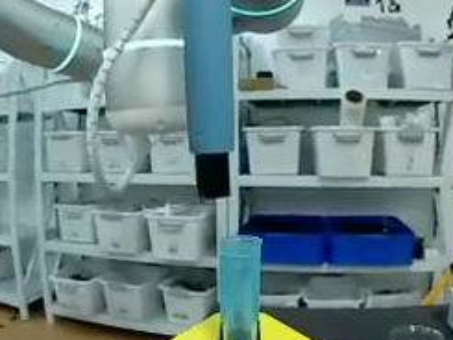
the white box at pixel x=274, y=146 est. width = 0.25 meters
